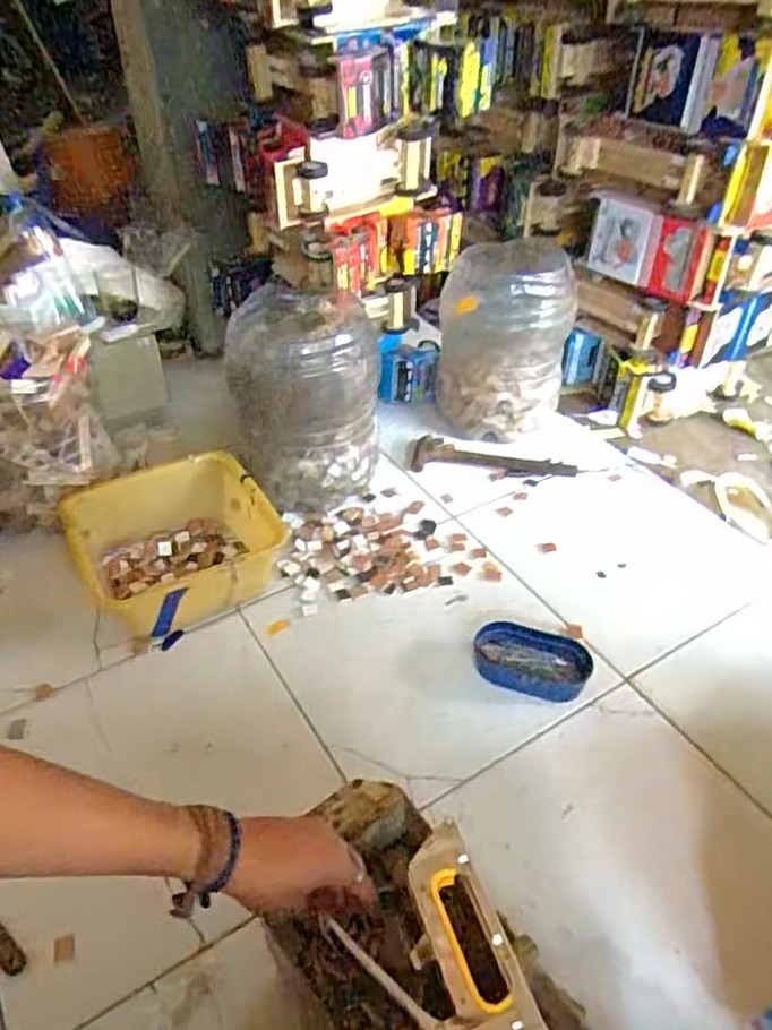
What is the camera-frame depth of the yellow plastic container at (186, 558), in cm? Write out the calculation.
Edges: (83, 582), (272, 504)
Physical size parallel to the image plane ≈ 30.6 cm
Apparent size = sqrt((272 - 83)^2 + (582 - 504)^2) = 204 px
Focal length ≈ 710 px
Distance = focal length * physical size / apparent size = 710 * 30.6 / 204 = 106.5 cm
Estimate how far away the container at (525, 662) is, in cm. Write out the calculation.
Edges: (472, 643), (592, 674)
Physical size parallel to the image plane ≈ 17.0 cm
Apparent size = sqrt((592 - 472)^2 + (674 - 643)^2) = 124 px
Distance = focal length * physical size / apparent size = 710 * 17.0 / 124 = 97.3 cm
